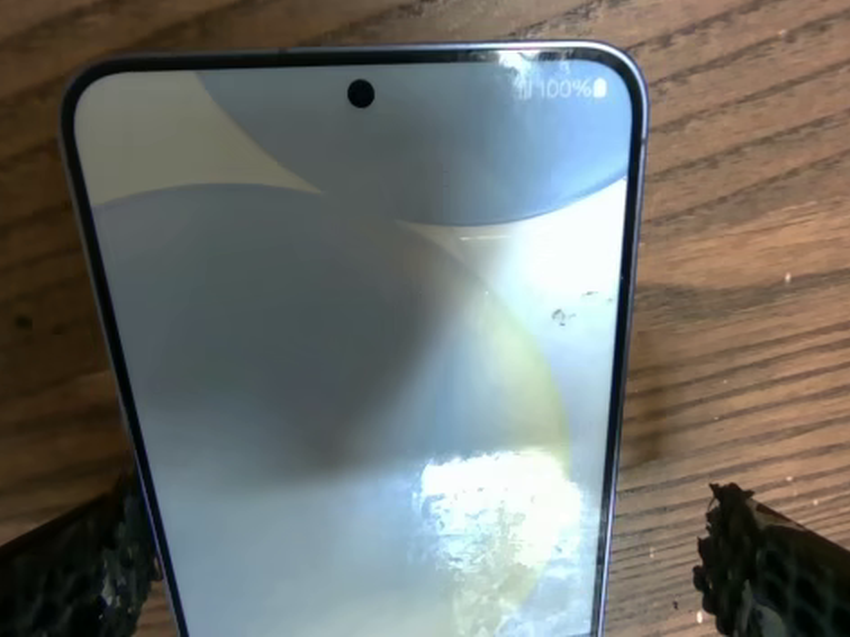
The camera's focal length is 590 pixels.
Vertically, in the tool's frame, how far is it from the tool tip's line to the phone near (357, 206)? Reply in plain English.
In the wrist view, the vertical jog that puts the tool tip in line with the phone is 5.0 cm up.
What's the along-axis gap between the gripper tips and the phone? Reply in plain English.
The remaining forward travel before the fingers are even with the phone is 0.7 cm.
How big is the sideways gap from the hand to the phone, and which way? Reply in plain English.
The left/right displacement of the phone relative to the tool tip is 1.0 cm to the left.
